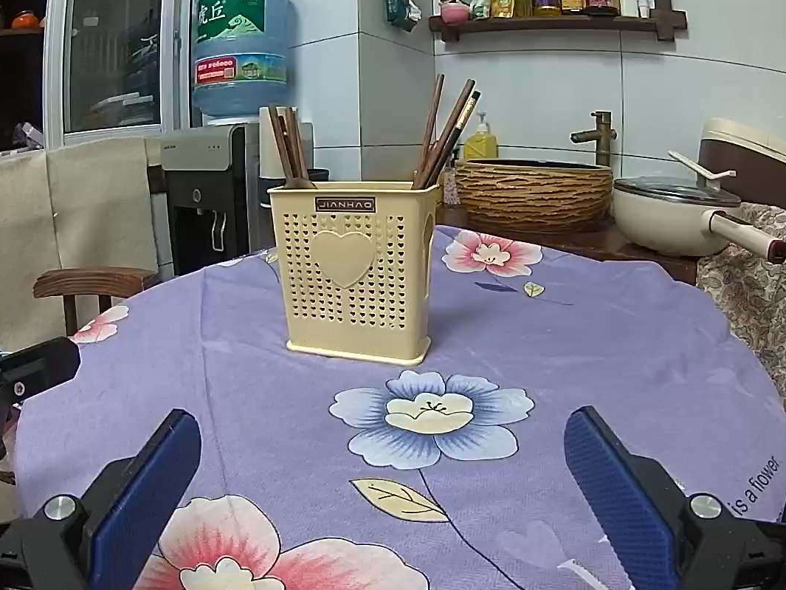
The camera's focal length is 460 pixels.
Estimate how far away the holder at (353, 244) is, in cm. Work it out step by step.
Physical size ≈ 13.6 cm
Edges: (278, 266), (429, 274)
Size in pixels = √((429 − 278)² + (274 − 266)²) = 151 px
Depth = focal length × physical size ÷ size in pixels = 460 × 13.6 ÷ 151 = 41.4 cm
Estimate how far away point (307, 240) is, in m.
0.394
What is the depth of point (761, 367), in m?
0.330
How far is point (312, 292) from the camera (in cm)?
41.0
